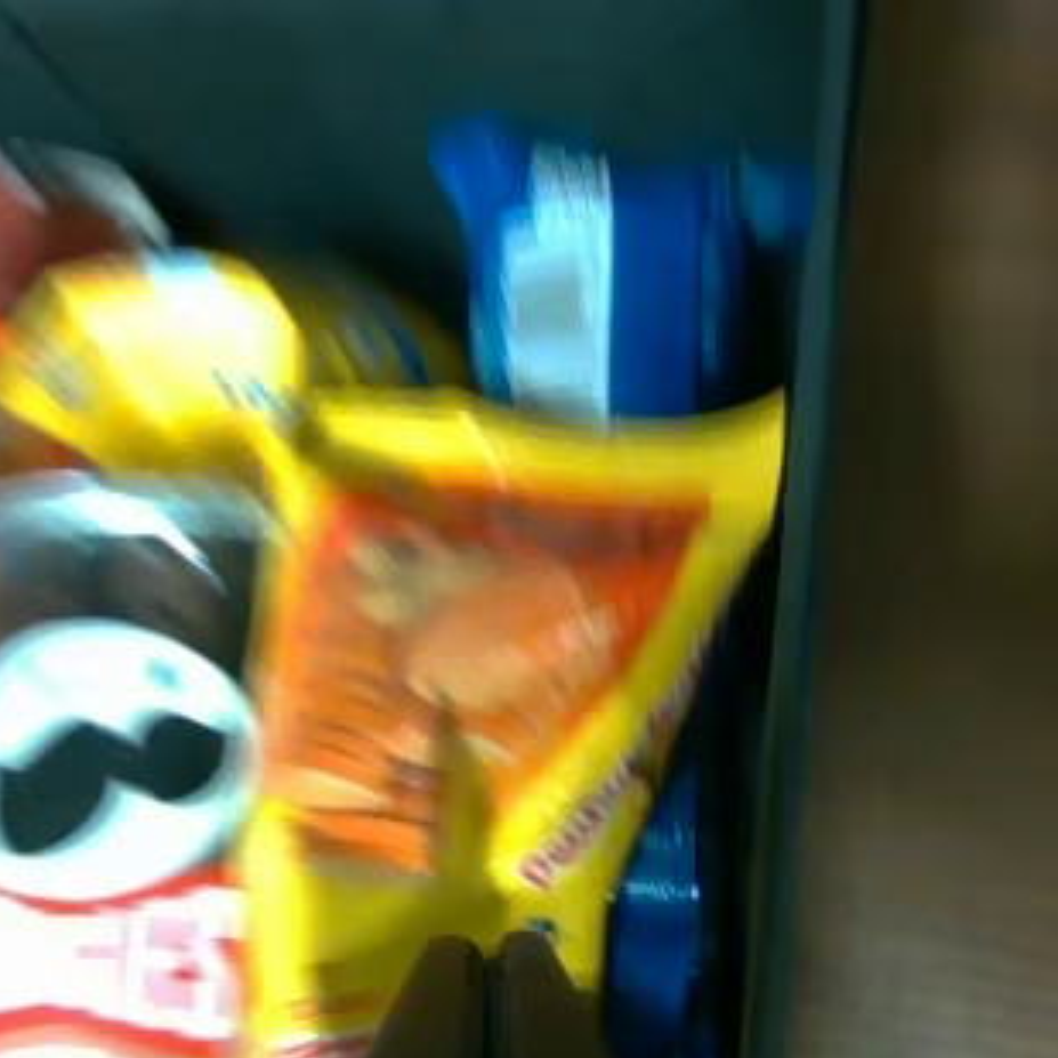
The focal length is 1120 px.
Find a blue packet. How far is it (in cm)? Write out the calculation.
Position in the image: (600, 234)
Endpoints: (469, 267), (742, 285)
Size in the image = sqrt((742 - 469)^2 + (285 - 267)^2) = 274 px
Real size: about 4.1 cm
Depth = focal length * real size / size in the image = 1120 * 4.1 / 274 = 16.8 cm
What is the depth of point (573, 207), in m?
0.161
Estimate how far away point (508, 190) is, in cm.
16.6
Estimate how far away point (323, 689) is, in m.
0.128
